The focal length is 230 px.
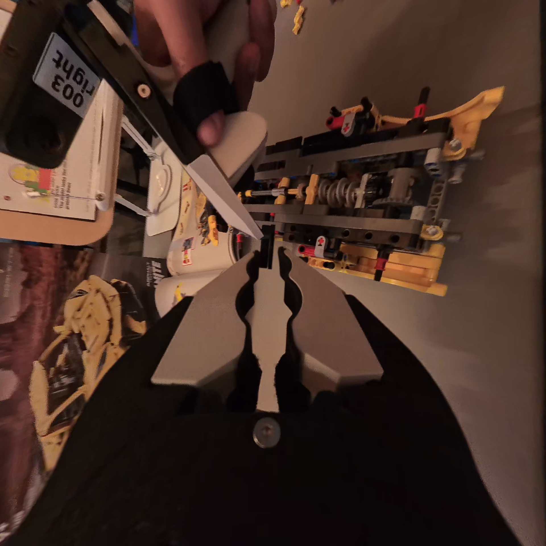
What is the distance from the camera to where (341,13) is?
0.25m

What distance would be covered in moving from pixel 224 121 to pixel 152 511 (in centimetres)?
16.0

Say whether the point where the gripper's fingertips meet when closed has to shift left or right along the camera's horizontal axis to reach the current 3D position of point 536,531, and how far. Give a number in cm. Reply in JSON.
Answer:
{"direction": "right", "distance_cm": 15.6}

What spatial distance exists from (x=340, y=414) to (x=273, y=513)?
22 millimetres

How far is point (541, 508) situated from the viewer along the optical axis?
135 mm

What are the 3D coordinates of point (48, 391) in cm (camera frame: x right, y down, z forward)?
(-31.9, 16.8, 32.6)

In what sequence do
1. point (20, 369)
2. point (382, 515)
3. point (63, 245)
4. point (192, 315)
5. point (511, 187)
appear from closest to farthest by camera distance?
1. point (382, 515)
2. point (192, 315)
3. point (511, 187)
4. point (20, 369)
5. point (63, 245)

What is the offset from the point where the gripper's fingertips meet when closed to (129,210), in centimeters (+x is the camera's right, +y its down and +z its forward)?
(-116.9, -49.2, 171.3)

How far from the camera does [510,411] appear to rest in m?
0.15

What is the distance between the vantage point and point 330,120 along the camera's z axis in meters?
0.17

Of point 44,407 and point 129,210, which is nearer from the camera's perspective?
point 44,407

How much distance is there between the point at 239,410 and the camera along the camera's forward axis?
275 mm

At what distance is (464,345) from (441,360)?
1.9 cm

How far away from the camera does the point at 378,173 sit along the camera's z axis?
6.13 inches

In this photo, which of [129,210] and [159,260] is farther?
[129,210]

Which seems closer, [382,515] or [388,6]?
[382,515]

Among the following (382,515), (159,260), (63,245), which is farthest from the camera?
(159,260)

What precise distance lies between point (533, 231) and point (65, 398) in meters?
0.55

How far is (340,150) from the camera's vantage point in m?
0.17

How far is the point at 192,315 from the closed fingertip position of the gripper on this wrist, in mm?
80

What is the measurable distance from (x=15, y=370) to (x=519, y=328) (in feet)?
1.76

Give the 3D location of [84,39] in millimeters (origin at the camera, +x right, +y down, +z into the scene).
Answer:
(-92, -114, 111)

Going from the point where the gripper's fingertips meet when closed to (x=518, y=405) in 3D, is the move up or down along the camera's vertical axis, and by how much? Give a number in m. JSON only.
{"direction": "down", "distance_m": 0.098}

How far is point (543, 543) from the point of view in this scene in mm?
133

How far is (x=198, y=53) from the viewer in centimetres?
11.8

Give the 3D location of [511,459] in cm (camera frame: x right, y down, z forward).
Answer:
(15.0, 11.7, 14.4)

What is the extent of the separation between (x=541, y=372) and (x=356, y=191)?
15.9cm
